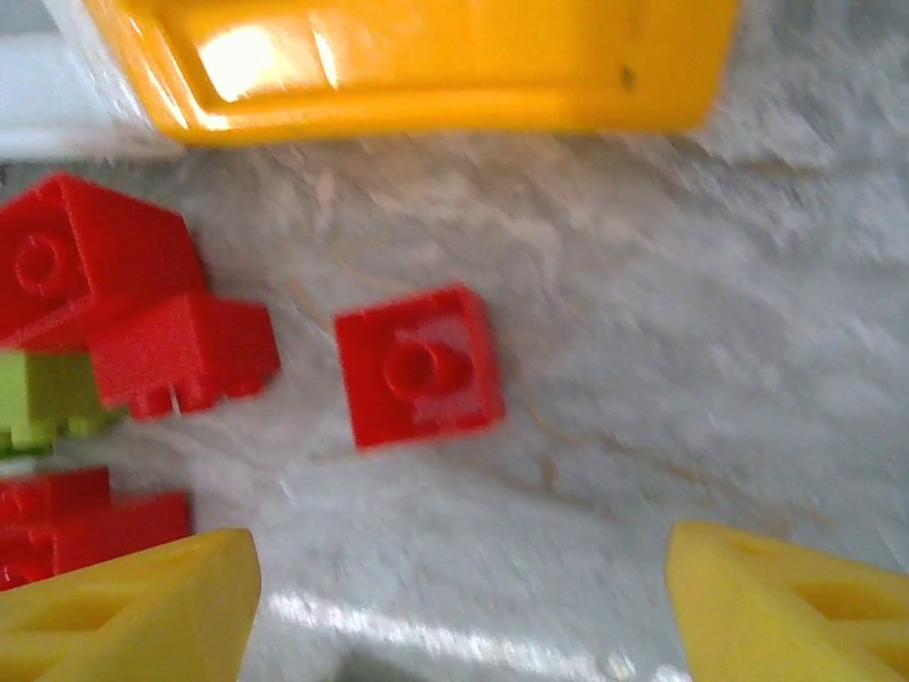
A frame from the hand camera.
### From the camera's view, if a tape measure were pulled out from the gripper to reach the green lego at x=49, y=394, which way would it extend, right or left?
left

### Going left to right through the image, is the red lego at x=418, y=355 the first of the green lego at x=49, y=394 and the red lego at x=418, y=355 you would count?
no

